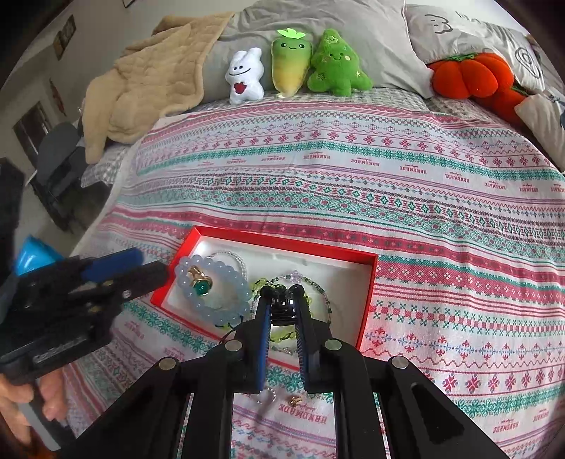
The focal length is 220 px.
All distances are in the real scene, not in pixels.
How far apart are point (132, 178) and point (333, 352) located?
1.925 ft

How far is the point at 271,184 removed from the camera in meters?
0.271

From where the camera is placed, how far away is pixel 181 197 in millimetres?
305

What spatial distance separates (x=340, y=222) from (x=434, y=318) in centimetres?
13.5

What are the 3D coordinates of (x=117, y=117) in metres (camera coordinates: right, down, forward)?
(-0.728, -0.575, 0.612)

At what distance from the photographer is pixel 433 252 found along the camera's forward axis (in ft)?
0.590

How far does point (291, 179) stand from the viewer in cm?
27.2

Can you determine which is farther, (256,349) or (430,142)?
(430,142)

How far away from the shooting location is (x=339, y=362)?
69mm

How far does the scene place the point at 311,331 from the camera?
0.292ft

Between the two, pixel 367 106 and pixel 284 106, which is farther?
pixel 284 106

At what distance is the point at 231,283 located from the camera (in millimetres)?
177

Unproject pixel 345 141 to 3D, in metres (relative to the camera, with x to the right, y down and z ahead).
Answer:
(0.094, -0.164, 0.294)

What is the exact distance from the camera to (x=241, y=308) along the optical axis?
0.521 ft

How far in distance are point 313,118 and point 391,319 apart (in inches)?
12.95

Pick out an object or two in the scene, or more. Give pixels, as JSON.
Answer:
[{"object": "green bracelet", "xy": [283, 333]}]

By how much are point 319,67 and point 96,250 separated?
649mm

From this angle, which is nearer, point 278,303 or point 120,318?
point 278,303
